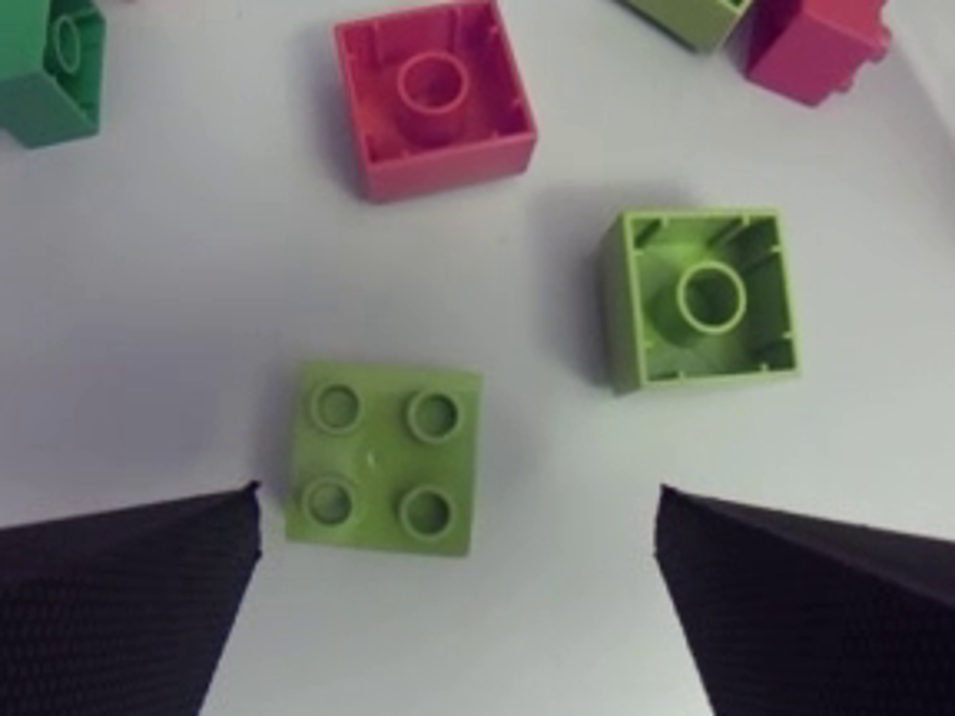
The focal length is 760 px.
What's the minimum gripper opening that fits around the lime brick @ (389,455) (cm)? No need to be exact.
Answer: about 3 cm
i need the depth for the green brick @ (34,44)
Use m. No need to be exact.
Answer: about 0.12 m
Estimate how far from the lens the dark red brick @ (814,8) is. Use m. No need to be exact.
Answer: about 0.13 m
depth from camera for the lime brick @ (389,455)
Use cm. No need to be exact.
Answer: about 12 cm
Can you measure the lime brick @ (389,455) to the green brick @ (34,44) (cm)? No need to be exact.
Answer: about 10 cm
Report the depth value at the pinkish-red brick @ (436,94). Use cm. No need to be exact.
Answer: about 14 cm
